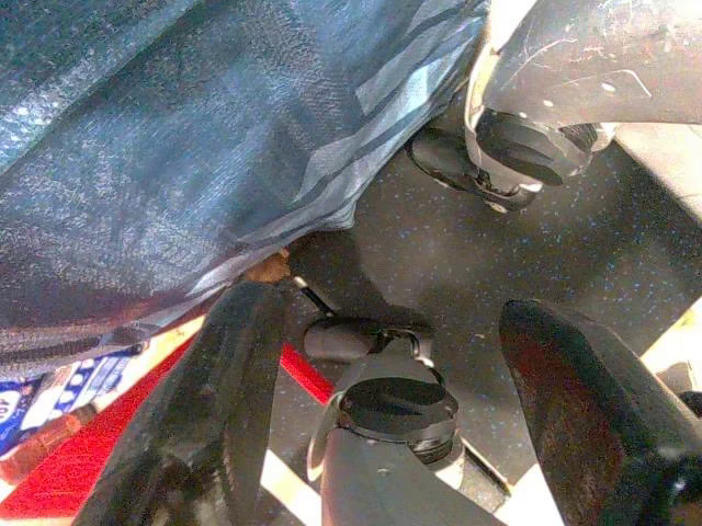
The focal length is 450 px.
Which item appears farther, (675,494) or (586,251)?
(586,251)

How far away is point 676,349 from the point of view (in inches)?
24.98

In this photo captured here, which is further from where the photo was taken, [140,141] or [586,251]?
[586,251]

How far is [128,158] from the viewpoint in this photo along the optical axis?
0.150 m

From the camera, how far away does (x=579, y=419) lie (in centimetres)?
7.1

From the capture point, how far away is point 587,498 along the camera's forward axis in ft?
0.224

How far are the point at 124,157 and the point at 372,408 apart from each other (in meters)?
0.200

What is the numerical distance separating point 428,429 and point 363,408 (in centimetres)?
4.1

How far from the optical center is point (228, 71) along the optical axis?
0.161 meters

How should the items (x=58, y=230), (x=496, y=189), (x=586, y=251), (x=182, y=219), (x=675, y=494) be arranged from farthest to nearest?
1. (x=586, y=251)
2. (x=496, y=189)
3. (x=182, y=219)
4. (x=58, y=230)
5. (x=675, y=494)

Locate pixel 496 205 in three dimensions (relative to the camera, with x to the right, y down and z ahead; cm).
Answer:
(17.1, -6.9, 53.8)

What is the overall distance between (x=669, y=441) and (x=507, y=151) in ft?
0.915

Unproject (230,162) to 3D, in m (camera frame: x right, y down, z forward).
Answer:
(-0.057, -0.046, 0.204)

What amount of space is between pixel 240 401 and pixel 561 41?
213 mm

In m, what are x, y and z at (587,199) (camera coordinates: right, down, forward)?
(0.324, -0.087, 0.618)

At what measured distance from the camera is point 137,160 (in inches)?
6.06

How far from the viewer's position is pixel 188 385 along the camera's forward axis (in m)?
0.064

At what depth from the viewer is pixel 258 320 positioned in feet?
0.262

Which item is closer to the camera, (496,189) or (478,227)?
(496,189)

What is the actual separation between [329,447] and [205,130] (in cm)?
17.4

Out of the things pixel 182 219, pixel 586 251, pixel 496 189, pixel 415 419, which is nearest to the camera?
pixel 182 219

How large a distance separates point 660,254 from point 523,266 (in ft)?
0.614

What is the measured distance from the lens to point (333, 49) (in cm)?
20.5
